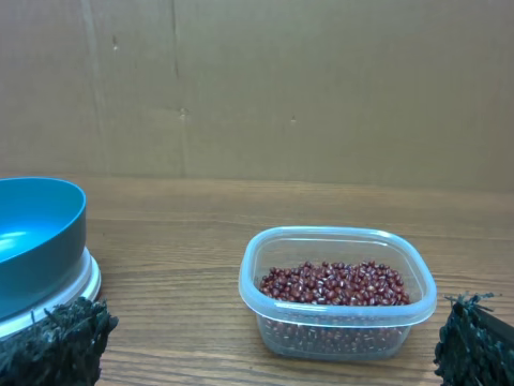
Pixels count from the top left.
The bowl at pixel (12, 219) has a depth from the camera of 36.5 cm.
To line the gripper up with the bowl at pixel (12, 219), it needs to move 28.5 cm to the left.
